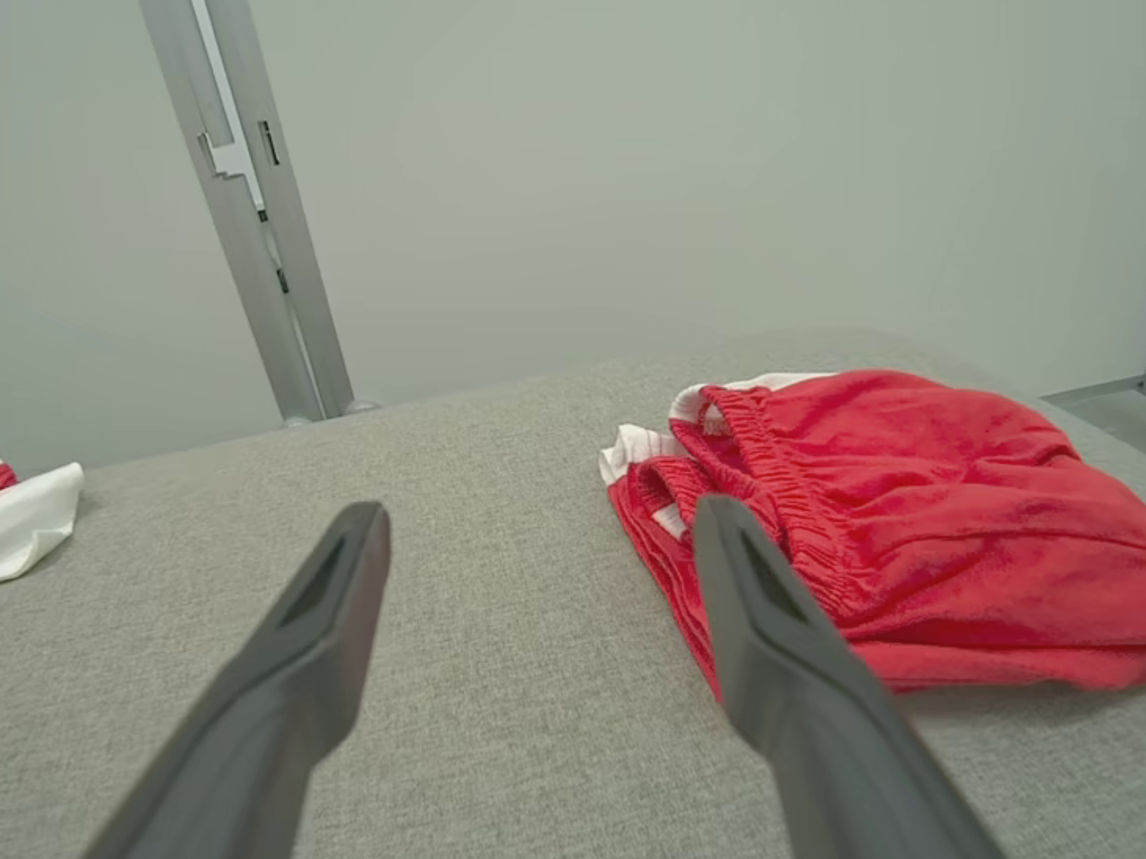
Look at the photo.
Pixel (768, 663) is thirteen centimetres above the tabletop.
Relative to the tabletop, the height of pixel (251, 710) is fourteen centimetres.
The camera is twenty centimetres above the tabletop.
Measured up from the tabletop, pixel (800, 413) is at three centimetres.
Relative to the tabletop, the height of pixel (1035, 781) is zero centimetres.
